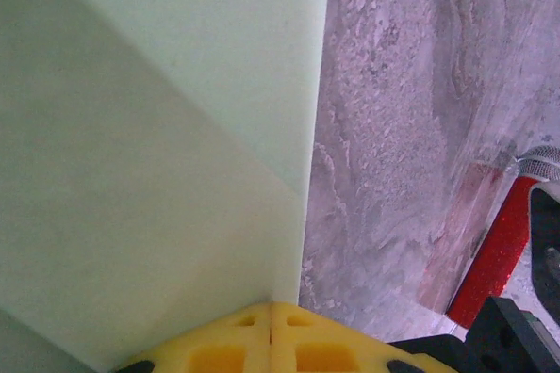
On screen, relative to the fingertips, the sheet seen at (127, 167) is higher.
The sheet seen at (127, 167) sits 0.059 metres from the gripper's fingertips.
